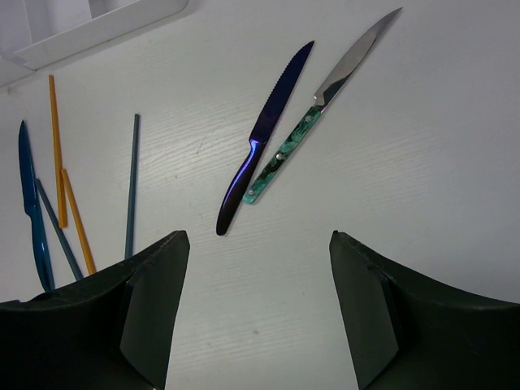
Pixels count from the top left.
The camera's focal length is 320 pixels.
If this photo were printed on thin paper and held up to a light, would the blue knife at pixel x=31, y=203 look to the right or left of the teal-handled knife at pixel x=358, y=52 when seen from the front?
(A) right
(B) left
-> (B)
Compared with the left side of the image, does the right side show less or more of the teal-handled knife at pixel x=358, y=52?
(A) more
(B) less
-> (A)
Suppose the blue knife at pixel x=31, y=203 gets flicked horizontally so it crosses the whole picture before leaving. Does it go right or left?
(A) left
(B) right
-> (B)
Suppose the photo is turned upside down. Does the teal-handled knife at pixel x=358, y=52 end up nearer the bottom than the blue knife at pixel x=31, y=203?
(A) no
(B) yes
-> (B)
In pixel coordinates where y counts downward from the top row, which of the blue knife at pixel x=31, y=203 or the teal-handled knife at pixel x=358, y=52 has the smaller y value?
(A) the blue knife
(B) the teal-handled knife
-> (B)
